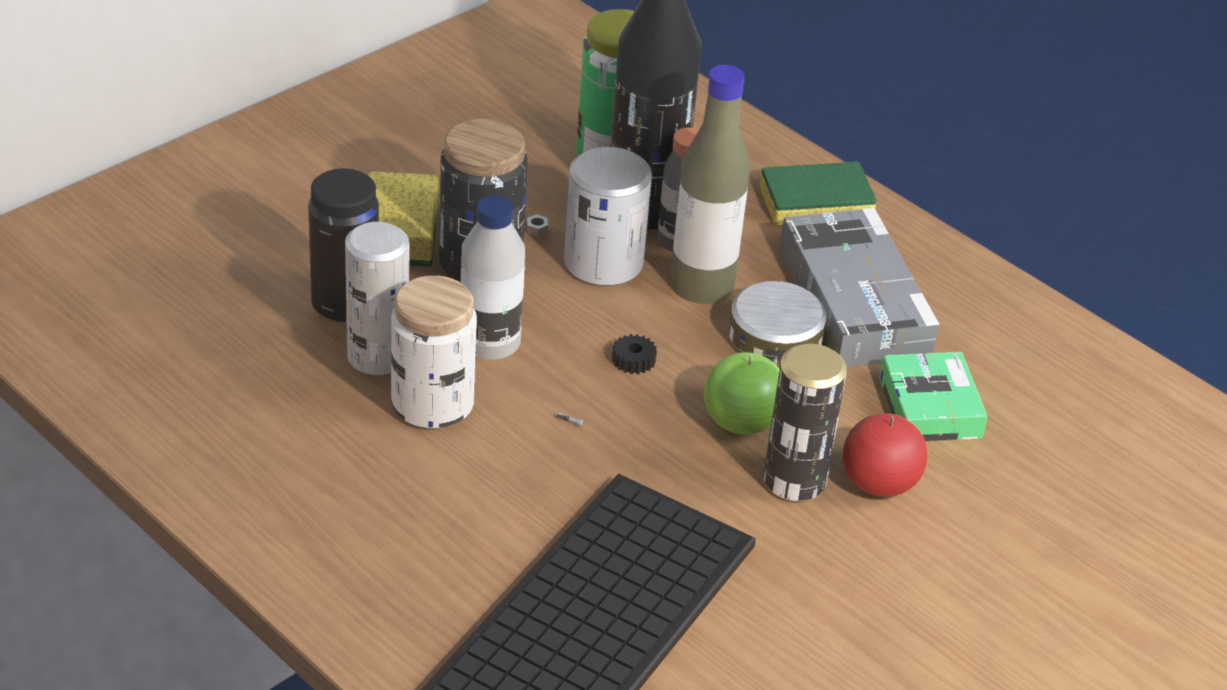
> Give the depth of the box near 934,395 relative to the camera. (Unit: centimetres) Answer in JSON.
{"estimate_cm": 188}
> Say the depth of the gear near 634,354. (Unit: centimetres) Answer in JSON.
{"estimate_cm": 191}
> the can near 373,292 or point 874,28 nearer to camera
Answer in JSON.
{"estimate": "can near 373,292"}
